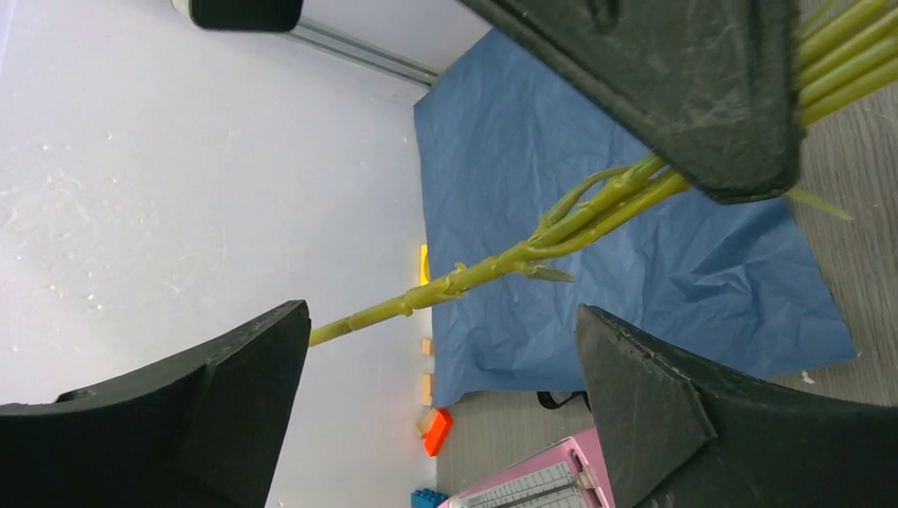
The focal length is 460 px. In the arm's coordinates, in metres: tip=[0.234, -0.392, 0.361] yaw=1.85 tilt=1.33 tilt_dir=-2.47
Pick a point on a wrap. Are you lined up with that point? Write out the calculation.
Wrap: pixel (605, 275)
Spot straight below the gripper: (821, 341)
Gap right in the image ~ -0.187 m
Gap up in the image ~ 0.081 m
Image right, in the arm's axes = (cos(yaw), sin(yaw)) = (cos(1.85), sin(1.85)) = (-0.276, 0.961)
Image up, in the arm's axes = (-sin(yaw), cos(yaw)) = (-0.961, -0.276)
Move = gap right * image right + gap up * image up = -0.187 * (-0.276, 0.961) + 0.081 * (-0.961, -0.276) = (-0.026, -0.202) m
Target = tip + move = (0.234, -0.392) + (-0.026, -0.202) = (0.208, -0.594) m
Length of the move = sqrt((-0.026)**2 + (-0.202)**2) = 0.204 m
Lined up (within 0.02 m)? 0.204 >= 0.02, so no
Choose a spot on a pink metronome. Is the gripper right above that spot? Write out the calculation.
Pink metronome: pixel (542, 486)
Spot straight below the gripper: (821, 341)
Gap right in the image ~ -0.194 m
Gap up in the image ~ -0.118 m
Image right, in the arm's axes = (cos(yaw), sin(yaw)) = (cos(1.85), sin(1.85)) = (-0.276, 0.961)
Image up, in the arm's axes = (-sin(yaw), cos(yaw)) = (-0.961, -0.276)
Move = gap right * image right + gap up * image up = -0.194 * (-0.276, 0.961) + (-0.118) * (-0.961, -0.276) = (0.167, -0.154) m
Target = tip + move = (0.234, -0.392) + (0.167, -0.154) = (0.401, -0.546) m
Length of the move = sqrt(0.167**2 + (-0.154)**2) = 0.227 m
Lined up (within 0.02 m)? 0.227 >= 0.02, so no
